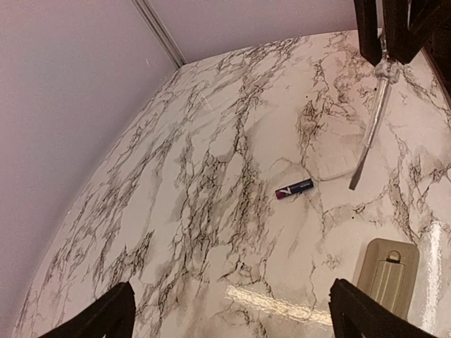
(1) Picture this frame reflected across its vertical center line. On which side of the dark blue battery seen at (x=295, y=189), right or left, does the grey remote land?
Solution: Left.
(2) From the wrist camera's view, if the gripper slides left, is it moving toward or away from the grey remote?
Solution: Away from.
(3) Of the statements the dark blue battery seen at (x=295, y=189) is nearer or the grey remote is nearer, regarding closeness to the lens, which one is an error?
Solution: The dark blue battery is nearer.
